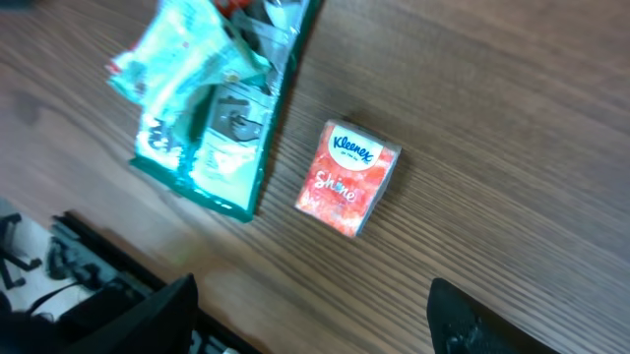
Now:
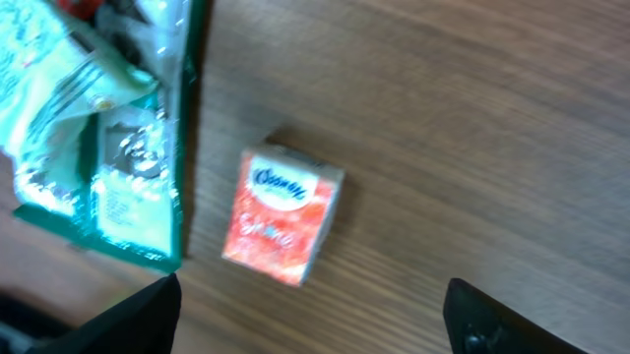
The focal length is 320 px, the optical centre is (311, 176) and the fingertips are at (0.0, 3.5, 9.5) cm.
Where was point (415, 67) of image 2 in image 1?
[467, 71]
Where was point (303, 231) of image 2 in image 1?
[365, 188]
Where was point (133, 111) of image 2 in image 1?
[243, 88]
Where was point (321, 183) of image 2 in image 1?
[385, 151]
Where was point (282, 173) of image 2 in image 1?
[355, 140]
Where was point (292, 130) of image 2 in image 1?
[364, 112]
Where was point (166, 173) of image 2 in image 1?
[258, 138]
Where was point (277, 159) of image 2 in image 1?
[352, 130]
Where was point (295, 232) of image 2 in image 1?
[359, 189]
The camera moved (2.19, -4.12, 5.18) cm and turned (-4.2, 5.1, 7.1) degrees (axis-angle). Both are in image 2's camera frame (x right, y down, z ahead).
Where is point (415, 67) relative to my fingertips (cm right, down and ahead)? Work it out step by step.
In image 1: (467, 71)
Lens distortion: small
Corrected for the turn = (467, 71) rotated by (4.2, -5.1, -7.1) degrees = (422, 32)
Disparity in y = 32 - 67 = -35 px
Pixels from centre = 32 - 176 = -144 px
Depth = (focal length * move down - pixels from centre * move ahead) / disparity = (320 * (-4.12) - (-144) * 5.18) / (-35) = (-1318.4 - (-745.92)) / (-35) = -572.48 / (-35) = 16.4 cm
Right of the camera = (x - centre x) * depth / focal length = (415 - 311) * 16.4 / 320 = 5.3 cm
Down from the camera = (y - centre y) * depth / focal length = (67 - 176) * 16.4 / 320 = -5.6 cm
From the fingertips = (right, down, depth) - fingertips = (5.3, -5.6, 16.4) - (0.0, 3.5, 9.5) = (5.3, -9.1, 6.9) cm
Between the fingers? no
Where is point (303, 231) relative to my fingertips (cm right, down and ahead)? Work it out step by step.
In image 1: (365, 188)
Lens distortion: small
Corrected for the turn = (365, 188) rotated by (4.2, -5.1, -7.1) degrees = (336, 160)
Disparity in y = 160 - 231 = -71 px
Pixels from centre = 160 - 176 = -16 px
Depth = (focal length * move down - pixels from centre * move ahead) / disparity = (320 * (-4.12) - (-16) * 5.18) / (-71) = (-1318.4 - (-82.88)) / (-71) = -1235.52 / (-71) = 17.4 cm
Right of the camera = (x - centre x) * depth / focal length = (303 - 311) * 17.4 / 320 = -0.4 cm
Down from the camera = (y - centre y) * depth / focal length = (231 - 176) * 17.4 / 320 = 3.0 cm
From the fingertips = (right, down, depth) - fingertips = (-0.4, 3.0, 17.4) - (0.0, 3.5, 9.5) = (-0.4, -0.5, 7.9) cm
Between the fingers? no
